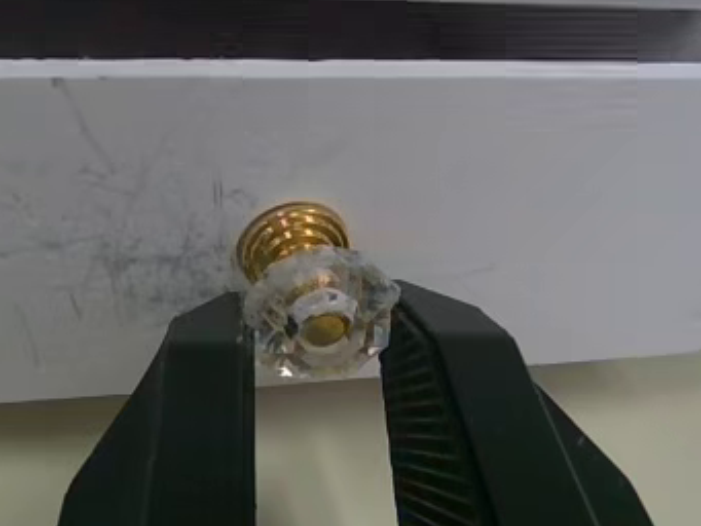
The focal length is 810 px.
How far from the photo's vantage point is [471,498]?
0.065 metres

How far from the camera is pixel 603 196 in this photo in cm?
10.6

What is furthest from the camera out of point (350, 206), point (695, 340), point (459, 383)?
point (695, 340)

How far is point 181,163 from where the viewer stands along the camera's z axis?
3.44 inches

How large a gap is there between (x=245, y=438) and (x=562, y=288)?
0.060 meters

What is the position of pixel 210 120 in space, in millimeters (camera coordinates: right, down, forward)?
(-15, -15, 85)

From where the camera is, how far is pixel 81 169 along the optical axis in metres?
0.085

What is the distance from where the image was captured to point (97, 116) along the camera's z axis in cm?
8.2

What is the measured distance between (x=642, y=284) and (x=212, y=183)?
6.3 cm

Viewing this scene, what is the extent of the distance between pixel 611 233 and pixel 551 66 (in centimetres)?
2.5

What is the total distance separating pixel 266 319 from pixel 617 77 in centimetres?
5.0

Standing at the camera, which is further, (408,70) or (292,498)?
(292,498)

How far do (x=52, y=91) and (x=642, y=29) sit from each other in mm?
96

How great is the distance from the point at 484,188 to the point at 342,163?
0.061ft

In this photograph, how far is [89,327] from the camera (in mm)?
98

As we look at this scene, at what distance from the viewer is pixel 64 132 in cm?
8.2

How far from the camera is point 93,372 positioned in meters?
0.102

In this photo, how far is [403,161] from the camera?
9.4 centimetres

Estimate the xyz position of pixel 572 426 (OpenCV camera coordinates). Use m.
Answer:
(0.019, 0.014, 0.072)

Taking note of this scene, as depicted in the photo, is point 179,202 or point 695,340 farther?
point 695,340

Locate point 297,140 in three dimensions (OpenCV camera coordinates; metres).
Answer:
(-0.006, -0.014, 0.089)

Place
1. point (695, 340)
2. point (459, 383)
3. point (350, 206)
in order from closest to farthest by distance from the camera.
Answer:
point (459, 383) → point (350, 206) → point (695, 340)

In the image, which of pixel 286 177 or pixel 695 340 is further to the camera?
pixel 695 340
